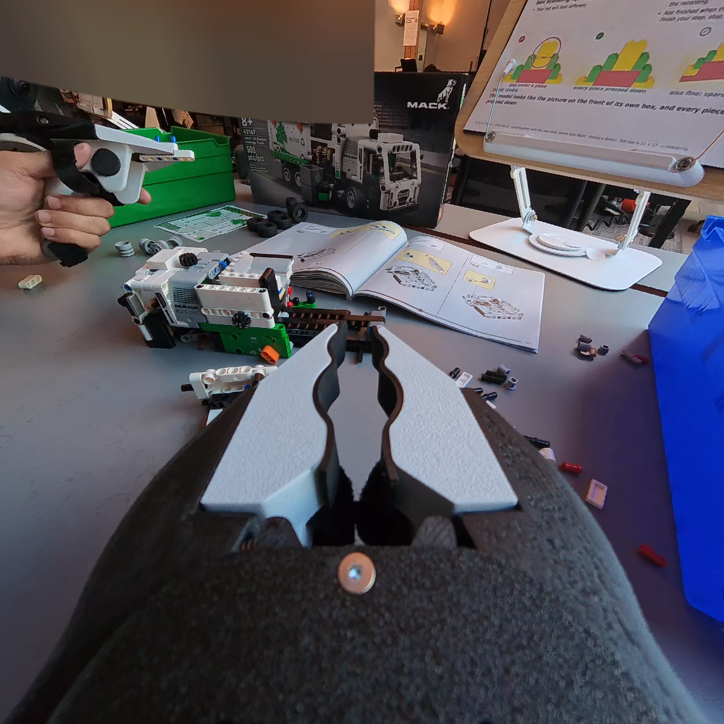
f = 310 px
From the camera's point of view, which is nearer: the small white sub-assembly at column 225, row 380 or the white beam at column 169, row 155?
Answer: The small white sub-assembly is in front.
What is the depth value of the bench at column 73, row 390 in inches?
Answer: The camera is 9.2 inches from the bench at column 73, row 390.
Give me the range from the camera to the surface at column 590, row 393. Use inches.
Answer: Approximately 9.6 inches.
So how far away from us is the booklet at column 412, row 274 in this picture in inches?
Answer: Maybe 14.1 inches.
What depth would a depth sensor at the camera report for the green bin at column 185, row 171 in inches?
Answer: Somewhere near 20.3 inches.
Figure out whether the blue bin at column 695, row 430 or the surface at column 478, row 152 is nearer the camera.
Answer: I'd say the blue bin at column 695, row 430.
